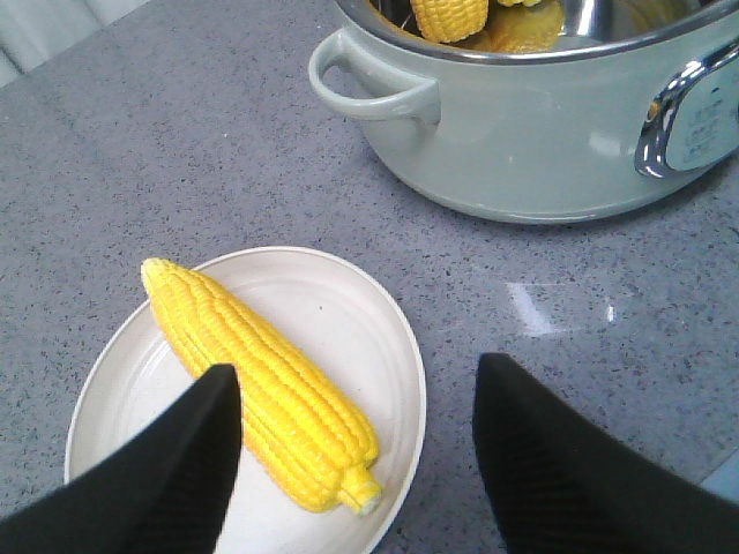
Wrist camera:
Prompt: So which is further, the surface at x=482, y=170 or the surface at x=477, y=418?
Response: the surface at x=482, y=170

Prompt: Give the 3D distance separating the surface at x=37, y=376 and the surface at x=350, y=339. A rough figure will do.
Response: 22 cm

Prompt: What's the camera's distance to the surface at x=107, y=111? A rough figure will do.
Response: 53 cm

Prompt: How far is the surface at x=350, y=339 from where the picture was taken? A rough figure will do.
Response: 33 cm

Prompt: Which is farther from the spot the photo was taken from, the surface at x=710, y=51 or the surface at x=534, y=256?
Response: the surface at x=534, y=256

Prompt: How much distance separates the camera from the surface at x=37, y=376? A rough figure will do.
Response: 38 cm

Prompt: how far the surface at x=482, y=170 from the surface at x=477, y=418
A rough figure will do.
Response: 20 cm

